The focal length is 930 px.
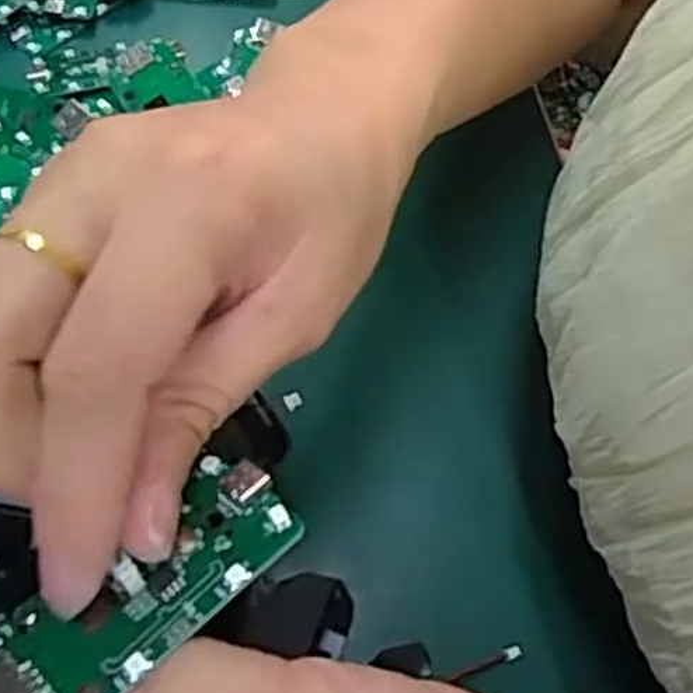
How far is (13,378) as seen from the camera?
161mm

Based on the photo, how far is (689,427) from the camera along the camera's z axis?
0.197 meters

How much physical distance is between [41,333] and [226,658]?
0.064 meters

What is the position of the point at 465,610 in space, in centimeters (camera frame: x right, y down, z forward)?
(3.8, 8.4, 31.6)

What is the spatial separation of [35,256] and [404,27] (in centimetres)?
11.9

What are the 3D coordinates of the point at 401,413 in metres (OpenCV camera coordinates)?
(0.020, 0.023, 0.352)

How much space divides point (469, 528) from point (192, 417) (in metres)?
0.176

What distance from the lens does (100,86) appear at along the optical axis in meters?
0.372

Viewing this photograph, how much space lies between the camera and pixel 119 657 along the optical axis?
0.166 meters

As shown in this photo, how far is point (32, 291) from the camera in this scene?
0.159m

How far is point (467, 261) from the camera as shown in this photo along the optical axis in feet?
1.197

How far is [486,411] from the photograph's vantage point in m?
0.352

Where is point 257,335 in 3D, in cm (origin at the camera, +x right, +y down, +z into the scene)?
(-1.8, -0.3, 18.5)

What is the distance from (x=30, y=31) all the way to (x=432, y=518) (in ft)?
0.863

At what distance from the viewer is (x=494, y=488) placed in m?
0.340

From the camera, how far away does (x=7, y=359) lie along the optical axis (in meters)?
0.159
